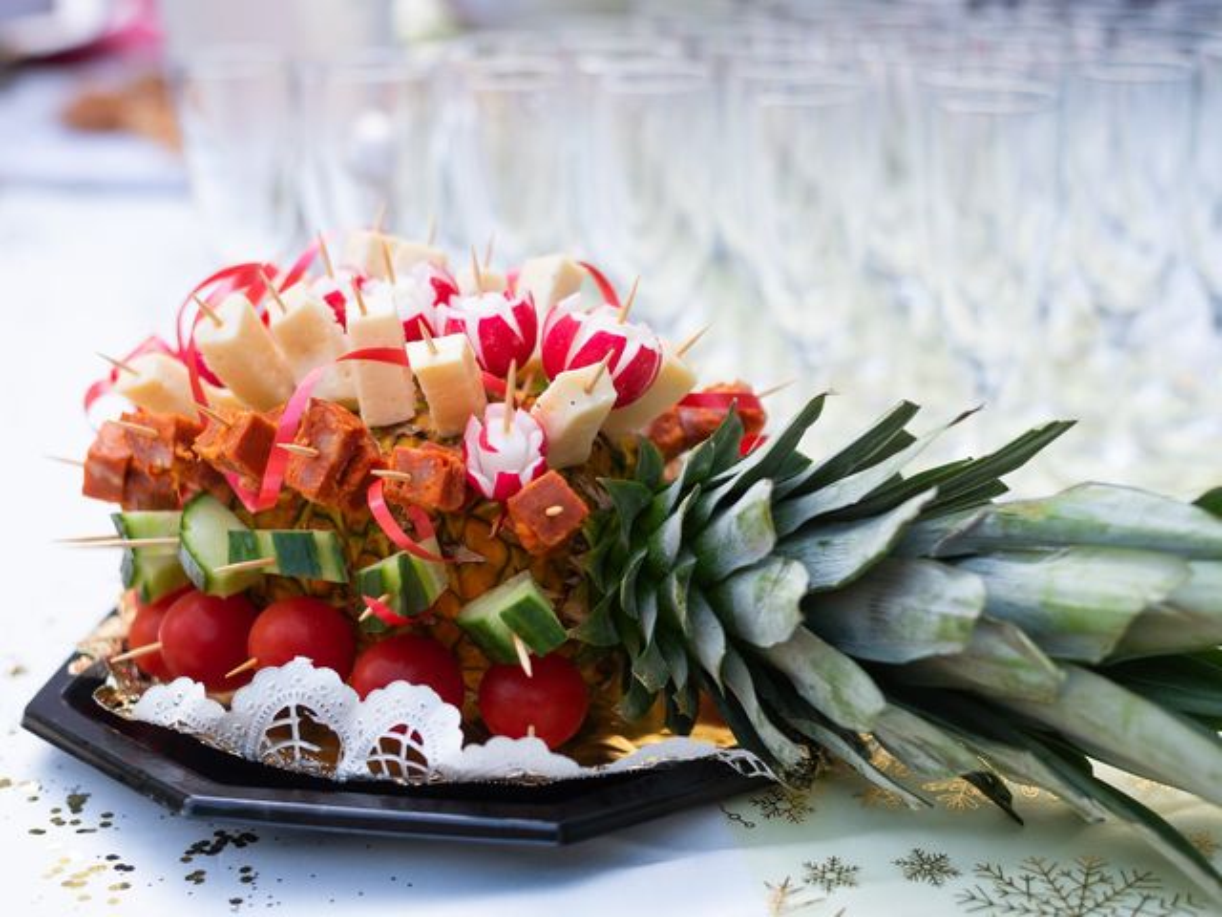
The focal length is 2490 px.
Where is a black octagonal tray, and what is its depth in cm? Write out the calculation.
Location: (359, 803)
Opposite edges: (21, 723), (755, 786)
Apparent size = √((755 − 21)² + (786 − 723)²) = 737 px
True size ≈ 19.5 cm
Depth = focal length × true size / apparent size = 2490 × 19.5 / 737 = 65.9 cm
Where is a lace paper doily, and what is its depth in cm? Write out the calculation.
Location: (384, 734)
Opposite edges: (121, 711), (774, 774)
Apparent size = √((774 − 121)² + (774 − 711)²) = 656 px
True size ≈ 17.8 cm
Depth = focal length × true size / apparent size = 2490 × 17.8 / 656 = 67.6 cm
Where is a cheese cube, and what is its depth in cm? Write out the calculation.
Location: (380, 377)
Opposite edges: (371, 297), (390, 425)
Apparent size = √((390 − 371)² + (425 − 297)²) = 129 px
True size ≈ 3.6 cm
Depth = focal length × true size / apparent size = 2490 × 3.6 / 129 = 69.5 cm
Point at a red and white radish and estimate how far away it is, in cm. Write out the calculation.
Location: (598, 344)
Opposite edges: (545, 323), (657, 369)
Apparent size = √((657 − 545)² + (369 − 323)²) = 121 px
True size ≈ 3.4 cm
Depth = focal length × true size / apparent size = 2490 × 3.4 / 121 = 70.0 cm
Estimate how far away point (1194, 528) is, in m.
0.62
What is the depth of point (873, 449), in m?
0.67
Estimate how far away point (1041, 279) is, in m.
0.89
